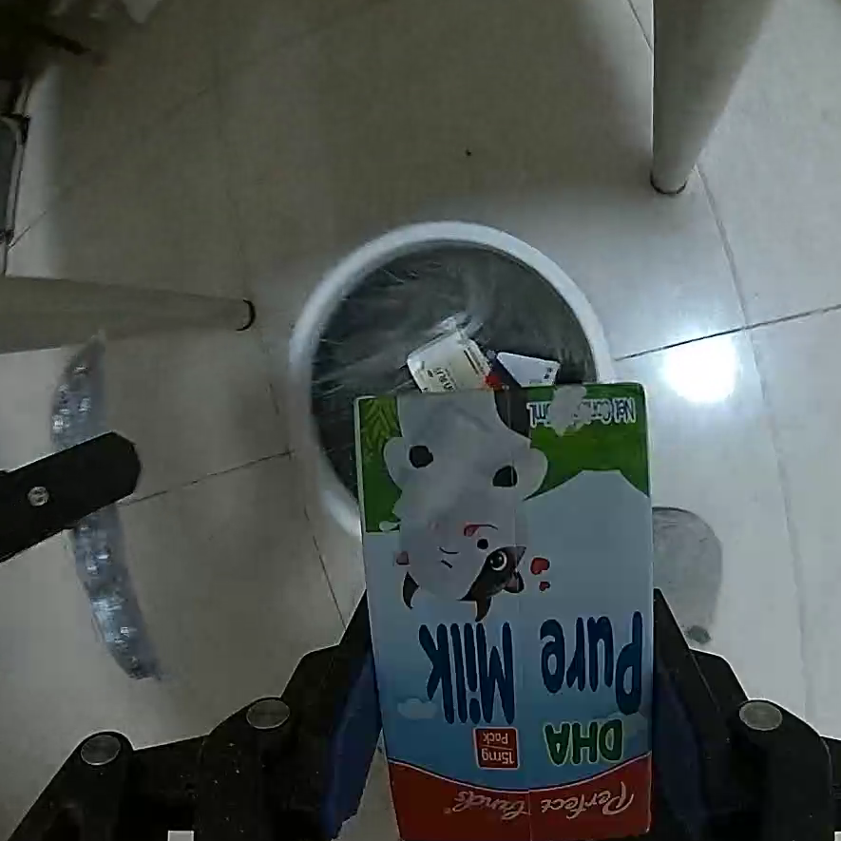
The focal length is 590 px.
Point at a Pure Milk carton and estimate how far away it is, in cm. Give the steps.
Position in the image: (508, 613)
Endpoints: (366, 594), (654, 588)
Apparent size = sqrt((654 - 366)^2 + (594 - 588)^2) = 288 px
Physical size: about 4.8 cm
Distance from the camera = focal length * physical size / apparent size = 590 * 4.8 / 288 = 9.8 cm
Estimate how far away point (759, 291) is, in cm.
64.4
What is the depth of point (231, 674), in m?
0.780
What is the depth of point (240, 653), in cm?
77.2
